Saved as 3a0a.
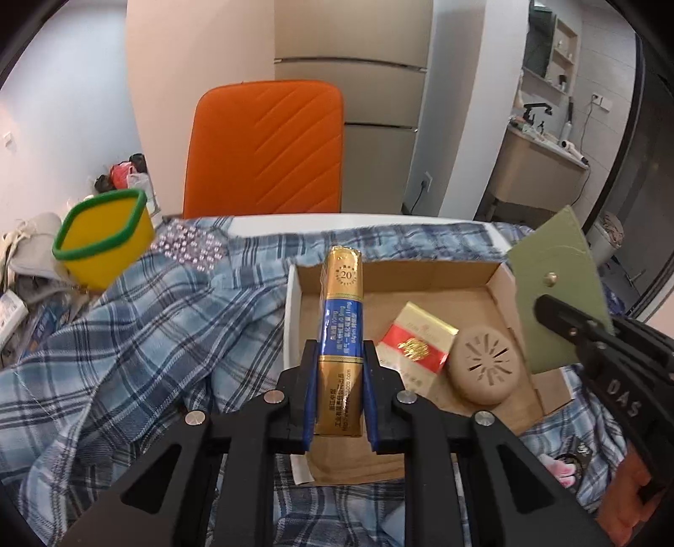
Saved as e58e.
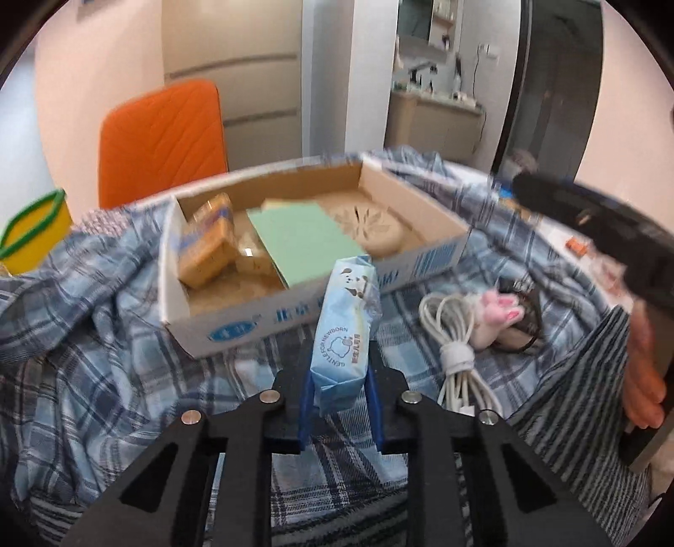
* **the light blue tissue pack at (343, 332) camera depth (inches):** 4.2
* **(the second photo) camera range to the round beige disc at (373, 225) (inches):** 9.5
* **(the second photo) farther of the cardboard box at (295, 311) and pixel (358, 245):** pixel (358, 245)
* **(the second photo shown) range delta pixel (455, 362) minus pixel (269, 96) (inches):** -24.9
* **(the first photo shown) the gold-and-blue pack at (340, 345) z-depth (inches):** 4.0
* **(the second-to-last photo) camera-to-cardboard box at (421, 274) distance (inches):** 10.3
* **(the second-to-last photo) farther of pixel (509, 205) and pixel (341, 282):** pixel (509, 205)
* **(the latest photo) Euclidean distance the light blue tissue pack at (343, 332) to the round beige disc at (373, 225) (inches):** 6.2
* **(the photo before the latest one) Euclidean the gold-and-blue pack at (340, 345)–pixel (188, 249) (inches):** 9.9
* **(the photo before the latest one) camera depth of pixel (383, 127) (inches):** 32.2
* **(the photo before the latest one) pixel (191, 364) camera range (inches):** 6.9
